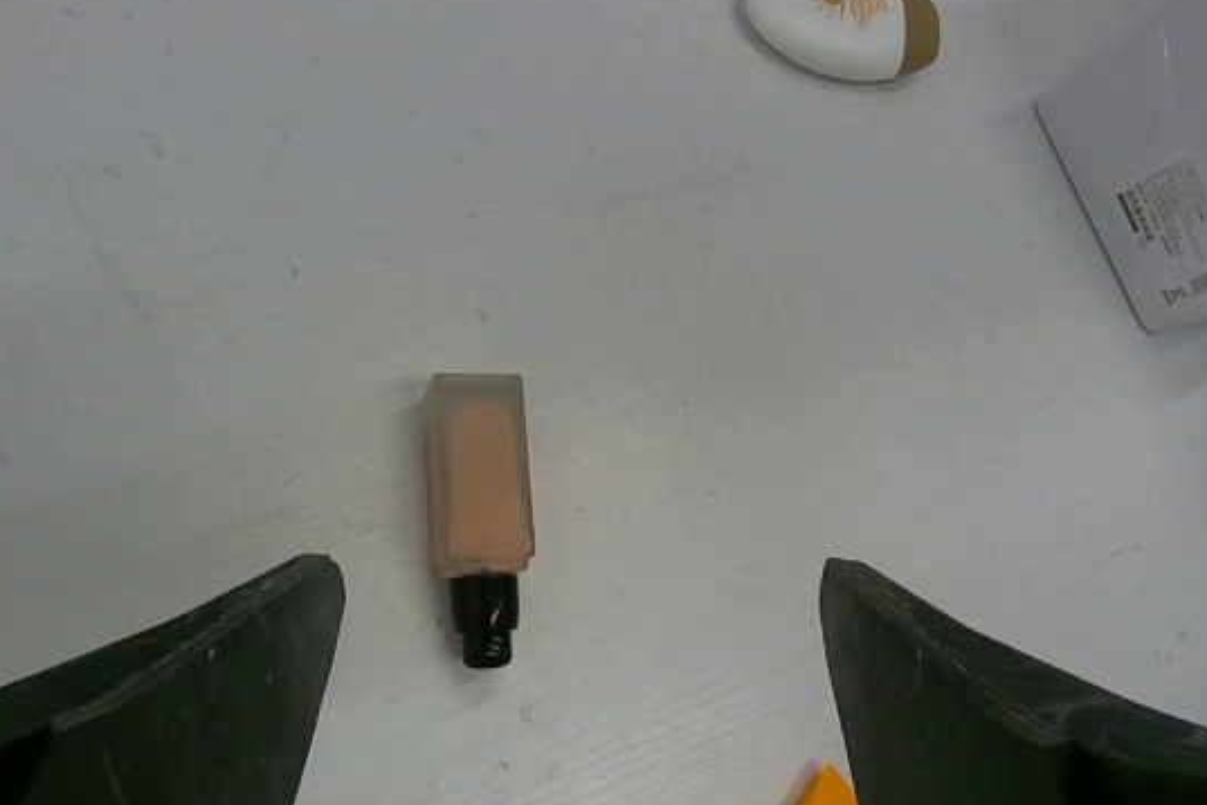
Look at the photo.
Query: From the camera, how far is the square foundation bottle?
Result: ~11.8 inches
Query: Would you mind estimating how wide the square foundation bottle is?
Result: ~1.3 inches
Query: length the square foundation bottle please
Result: ~3.9 inches
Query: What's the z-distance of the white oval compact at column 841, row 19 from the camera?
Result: ~16.0 inches
